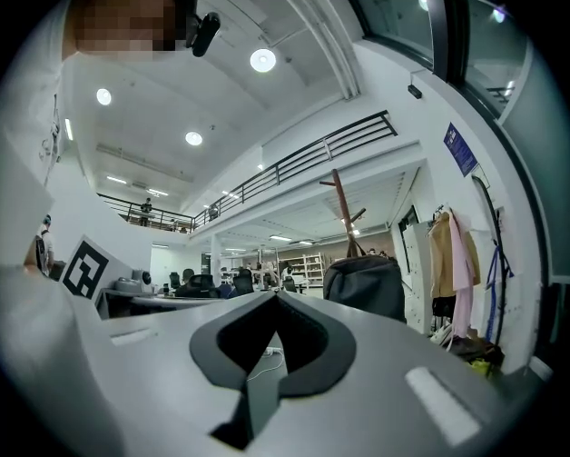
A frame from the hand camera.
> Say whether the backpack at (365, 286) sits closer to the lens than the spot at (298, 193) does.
yes
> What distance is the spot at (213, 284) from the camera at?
1.60 m
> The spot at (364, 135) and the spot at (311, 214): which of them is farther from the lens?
the spot at (311, 214)
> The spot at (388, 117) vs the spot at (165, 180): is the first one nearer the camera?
yes
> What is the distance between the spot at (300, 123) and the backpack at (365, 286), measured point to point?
4.27 m
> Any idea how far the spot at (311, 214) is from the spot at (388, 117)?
3.05 m
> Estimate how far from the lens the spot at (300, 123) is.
3.28 m
